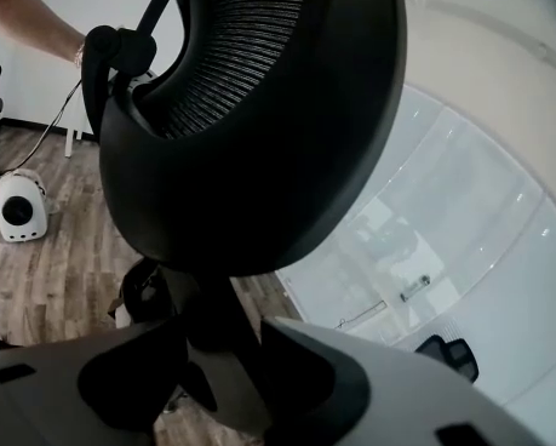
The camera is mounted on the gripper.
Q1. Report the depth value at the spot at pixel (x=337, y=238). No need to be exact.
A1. 176 cm.

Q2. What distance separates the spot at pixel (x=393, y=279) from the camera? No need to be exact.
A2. Roughly 142 cm from the viewpoint.

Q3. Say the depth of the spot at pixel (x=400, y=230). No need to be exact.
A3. Estimated at 145 cm.

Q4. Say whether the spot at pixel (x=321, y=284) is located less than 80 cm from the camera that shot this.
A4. no

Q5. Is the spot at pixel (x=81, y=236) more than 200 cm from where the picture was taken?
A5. no

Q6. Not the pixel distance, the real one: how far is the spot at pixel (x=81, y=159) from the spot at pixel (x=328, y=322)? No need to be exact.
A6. 302 cm

